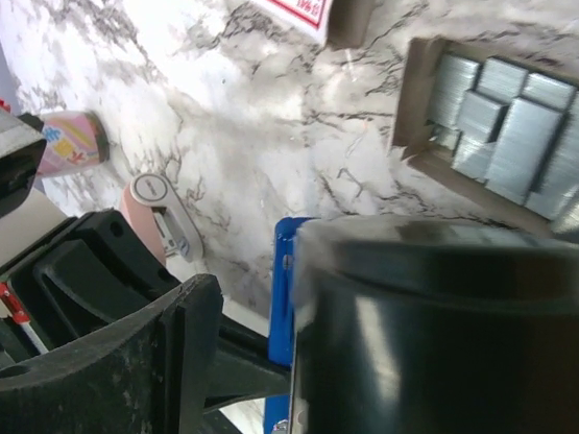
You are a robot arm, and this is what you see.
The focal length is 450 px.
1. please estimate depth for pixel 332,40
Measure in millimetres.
148 millimetres
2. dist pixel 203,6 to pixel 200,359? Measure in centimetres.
17.1 centimetres
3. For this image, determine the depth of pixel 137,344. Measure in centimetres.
9.0 centimetres
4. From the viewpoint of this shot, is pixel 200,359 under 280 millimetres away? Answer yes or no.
Yes
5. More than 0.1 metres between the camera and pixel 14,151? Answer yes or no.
Yes
